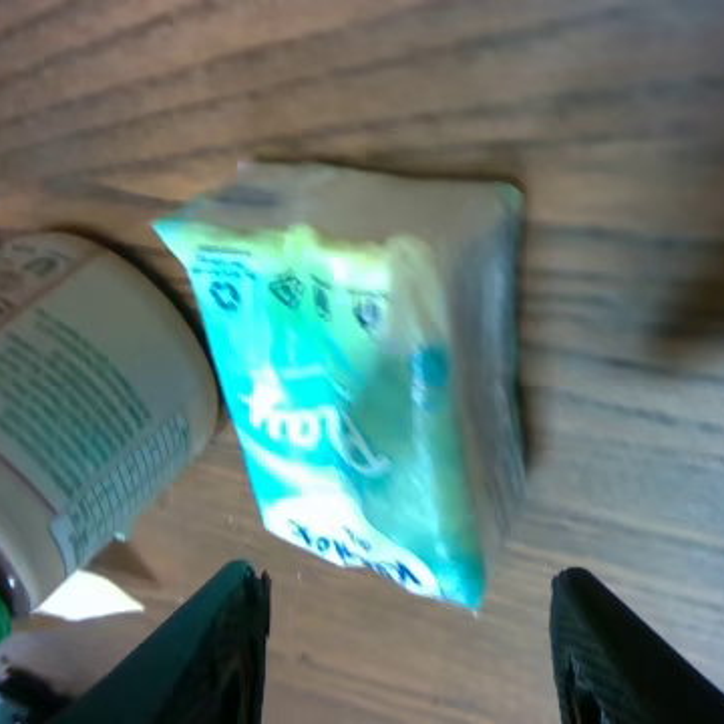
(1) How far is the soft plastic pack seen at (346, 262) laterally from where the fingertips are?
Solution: Left: 1.0 cm.
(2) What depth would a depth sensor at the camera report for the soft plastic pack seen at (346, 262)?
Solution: 8.6 cm.
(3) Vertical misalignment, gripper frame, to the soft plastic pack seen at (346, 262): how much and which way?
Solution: Up: 4.7 cm.
